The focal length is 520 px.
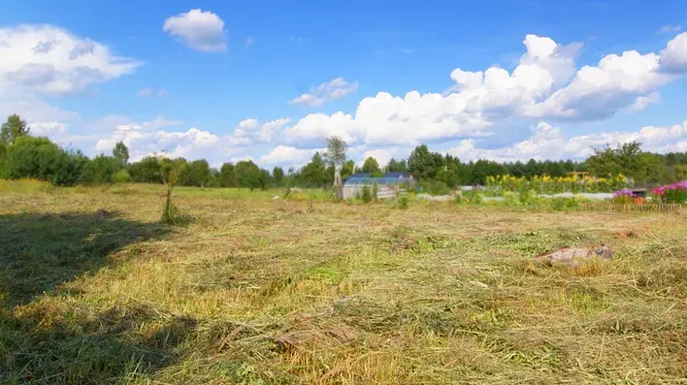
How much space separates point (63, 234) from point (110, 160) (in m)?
31.2

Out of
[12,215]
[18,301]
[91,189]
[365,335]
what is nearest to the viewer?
[365,335]

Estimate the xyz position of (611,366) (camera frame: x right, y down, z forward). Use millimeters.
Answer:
(1970, 1283, 3937)

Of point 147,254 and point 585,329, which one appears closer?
point 585,329

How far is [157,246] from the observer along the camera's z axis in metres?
9.14

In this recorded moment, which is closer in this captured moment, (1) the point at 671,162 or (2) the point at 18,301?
(2) the point at 18,301

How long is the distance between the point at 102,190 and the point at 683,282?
30.0 metres

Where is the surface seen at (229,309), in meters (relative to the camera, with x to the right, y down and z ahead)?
(-1.19, 1.21, 5.28)

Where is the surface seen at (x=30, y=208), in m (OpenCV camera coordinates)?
(-10.18, 0.54, 16.24)

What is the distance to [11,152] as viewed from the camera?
1446 inches

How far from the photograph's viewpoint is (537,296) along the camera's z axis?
5825 millimetres

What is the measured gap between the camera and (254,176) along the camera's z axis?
123ft

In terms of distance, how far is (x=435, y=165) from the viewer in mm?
50232

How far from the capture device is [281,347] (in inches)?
162

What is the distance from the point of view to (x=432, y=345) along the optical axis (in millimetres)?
4277

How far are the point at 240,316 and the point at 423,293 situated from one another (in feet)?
6.77

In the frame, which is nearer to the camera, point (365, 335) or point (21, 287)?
point (365, 335)

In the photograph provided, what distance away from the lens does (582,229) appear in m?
11.4

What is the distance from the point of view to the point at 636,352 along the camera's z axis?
13.9 feet

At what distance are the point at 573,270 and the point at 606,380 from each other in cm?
346

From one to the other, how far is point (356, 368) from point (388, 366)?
0.24m

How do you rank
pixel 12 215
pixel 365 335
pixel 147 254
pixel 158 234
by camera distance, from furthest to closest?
pixel 12 215 → pixel 158 234 → pixel 147 254 → pixel 365 335

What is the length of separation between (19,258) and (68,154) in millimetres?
31651
